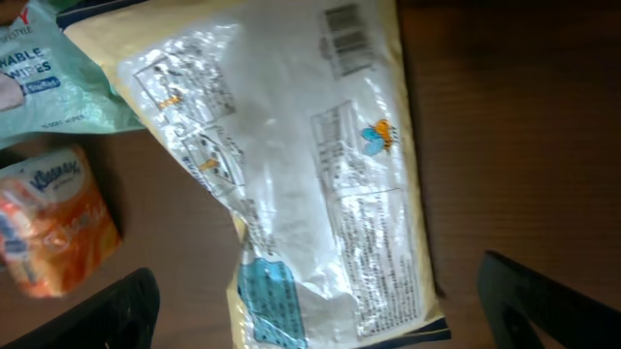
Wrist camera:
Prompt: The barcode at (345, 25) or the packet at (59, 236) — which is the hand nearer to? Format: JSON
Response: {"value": "barcode"}

